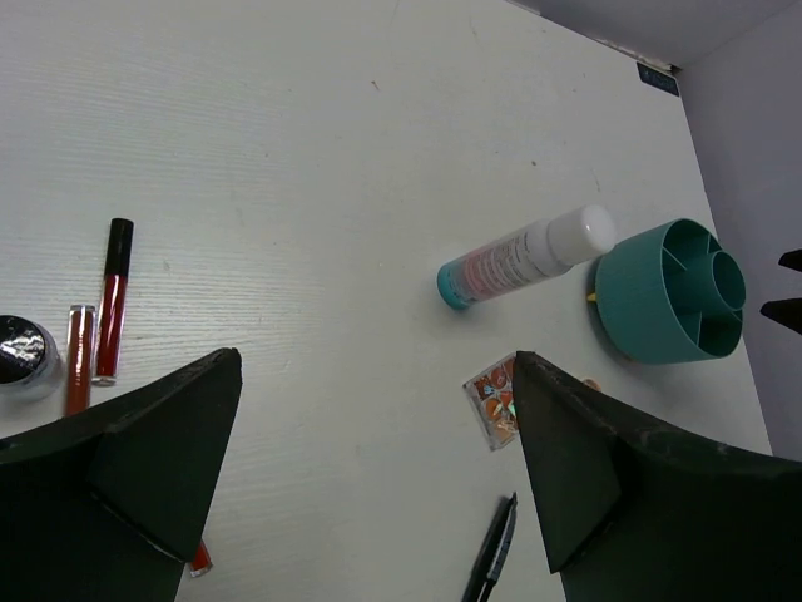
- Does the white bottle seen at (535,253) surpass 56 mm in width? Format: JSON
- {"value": false}
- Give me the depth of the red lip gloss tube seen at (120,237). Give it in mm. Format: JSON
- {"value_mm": 312}
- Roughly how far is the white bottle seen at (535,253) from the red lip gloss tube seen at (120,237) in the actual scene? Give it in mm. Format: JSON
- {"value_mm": 276}
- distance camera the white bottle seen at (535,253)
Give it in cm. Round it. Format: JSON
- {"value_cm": 35}
